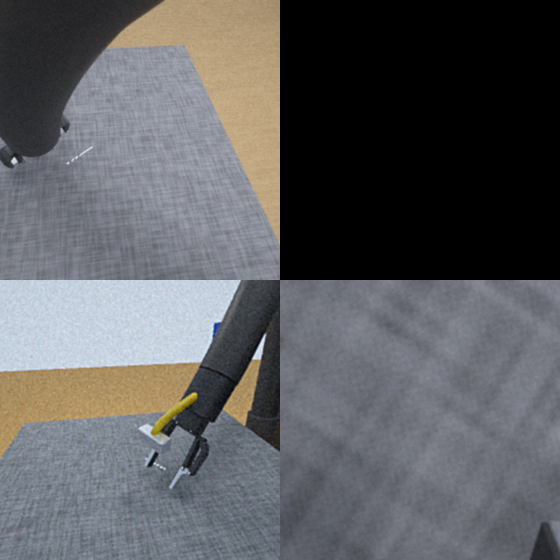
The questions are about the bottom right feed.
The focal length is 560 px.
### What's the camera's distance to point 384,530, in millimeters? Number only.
117

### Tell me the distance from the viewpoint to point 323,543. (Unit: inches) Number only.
4

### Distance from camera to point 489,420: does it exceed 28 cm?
No

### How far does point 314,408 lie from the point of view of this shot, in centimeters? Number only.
11

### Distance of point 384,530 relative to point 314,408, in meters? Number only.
0.03

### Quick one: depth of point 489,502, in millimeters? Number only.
123

